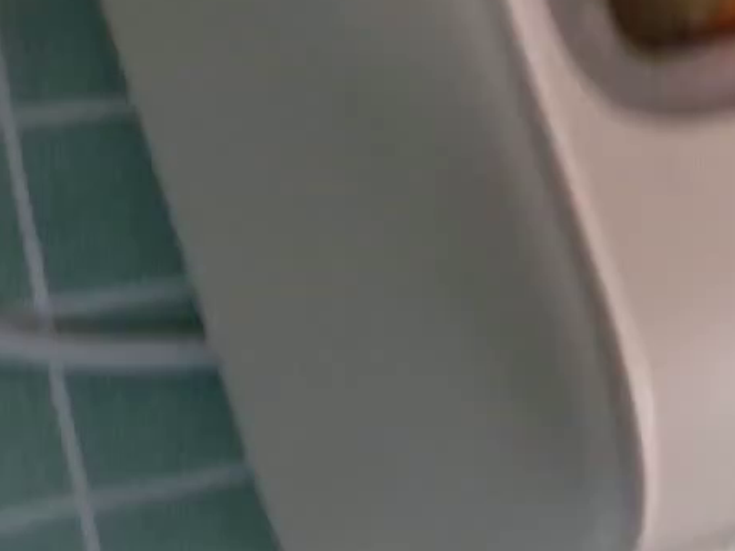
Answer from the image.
Which is nearer to the camera, would you say: the spot at (x=671, y=366) or the spot at (x=33, y=244)?
the spot at (x=671, y=366)

Which is nearer to the camera, would you say: the spot at (x=165, y=395) or the spot at (x=531, y=231)?
the spot at (x=531, y=231)

Which is nearer to the camera, would you say: the spot at (x=240, y=516) or the spot at (x=460, y=36)?
the spot at (x=460, y=36)

the camera and the spot at (x=703, y=340) less than 35 centimeters apart? Yes or no?
yes

